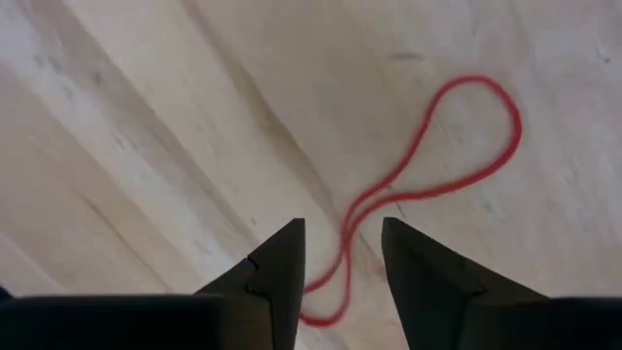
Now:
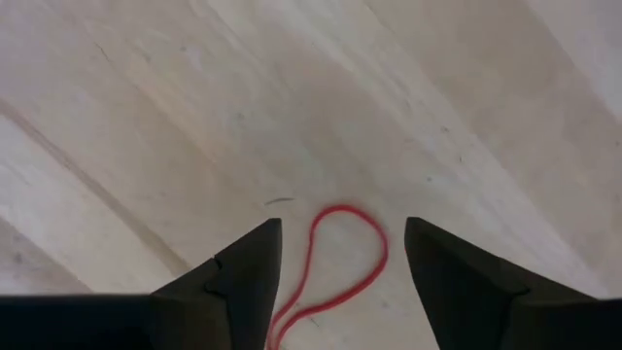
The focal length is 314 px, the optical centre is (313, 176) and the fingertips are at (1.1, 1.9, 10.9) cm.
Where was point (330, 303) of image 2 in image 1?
[427, 192]
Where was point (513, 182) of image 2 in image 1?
out of view
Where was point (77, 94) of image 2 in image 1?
out of view
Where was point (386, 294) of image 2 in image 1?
[493, 195]
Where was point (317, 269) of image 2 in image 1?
[424, 152]
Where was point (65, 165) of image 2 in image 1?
out of view
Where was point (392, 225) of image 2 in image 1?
[531, 111]
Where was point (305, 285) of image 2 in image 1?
[404, 170]
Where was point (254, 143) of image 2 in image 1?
out of view
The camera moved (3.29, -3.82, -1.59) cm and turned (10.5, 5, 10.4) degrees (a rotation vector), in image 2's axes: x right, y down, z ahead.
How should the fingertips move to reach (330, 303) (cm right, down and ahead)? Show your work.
Match in image 1: (427, 192)
Lens distortion: small
Without the rotation = (427, 192) rotated by (-10.5, -5, -10.4) degrees = (405, 231)
Disparity in x = 405 - 330 = 75 px
Pixels from centre = 405 - 313 = 92 px
Depth = (focal length × move right - pixels from centre × move ahead) / disparity = (314 × 3.29 - 92 × (-1.59)) / 75 = (1033.06 - (-146.28)) / 75 = 1179.34 / 75 = 15.7 cm
Right of the camera = (x - centre x) × depth / focal length = (330 - 313) × 15.7 / 314 = 0.8 cm
Down from the camera = (y - centre y) × depth / focal length = (303 - 176) × 15.7 / 314 = 6.3 cm
Offset = (right, down, depth) - fingertips = (0.8, 6.3, 15.7) - (1.1, 1.9, 10.9) = (-0.3, 4.4, 4.8) cm
Between the fingers? no
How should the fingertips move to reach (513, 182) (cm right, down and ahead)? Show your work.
Match in image 1: out of view, so can't triangulate
Depth ≈ 14.0 cm
Right of the camera = (x - centre x) × depth / focal length = (513 - 313) × 14.0 / 314 = 8.9 cm
Down from the camera = (y - centre y) × depth / focal length = (182 - 176) × 14.0 / 314 = 0.3 cm
Offset = (right, down, depth) - fingertips = (8.9, 0.3, 14.0) - (1.1, 1.9, 10.9) = (7.8, -1.6, 3.1) cm
Between the fingers? no
